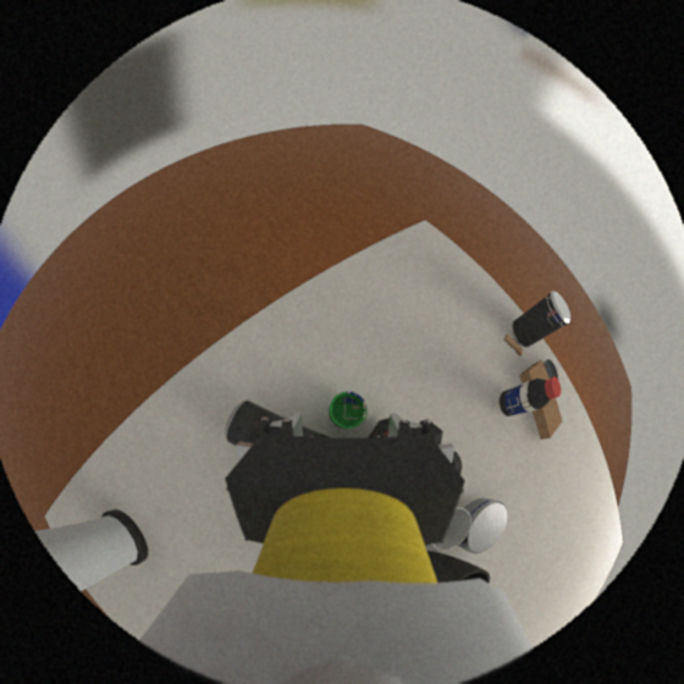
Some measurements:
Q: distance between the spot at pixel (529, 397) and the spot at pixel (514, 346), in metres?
0.143

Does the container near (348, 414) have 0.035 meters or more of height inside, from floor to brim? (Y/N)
N

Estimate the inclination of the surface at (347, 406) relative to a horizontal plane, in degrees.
1

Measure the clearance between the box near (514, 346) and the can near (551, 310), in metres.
0.010

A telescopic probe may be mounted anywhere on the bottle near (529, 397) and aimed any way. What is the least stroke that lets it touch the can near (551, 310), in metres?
0.114

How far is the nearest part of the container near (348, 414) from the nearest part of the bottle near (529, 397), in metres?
0.238

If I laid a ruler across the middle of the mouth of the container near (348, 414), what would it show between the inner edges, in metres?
0.037

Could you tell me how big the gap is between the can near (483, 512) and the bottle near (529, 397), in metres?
0.139

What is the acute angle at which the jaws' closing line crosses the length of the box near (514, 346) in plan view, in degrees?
36

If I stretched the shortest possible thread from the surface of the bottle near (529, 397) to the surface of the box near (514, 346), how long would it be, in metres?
0.089

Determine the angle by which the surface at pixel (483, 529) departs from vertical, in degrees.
90

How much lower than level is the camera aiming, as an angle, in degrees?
65

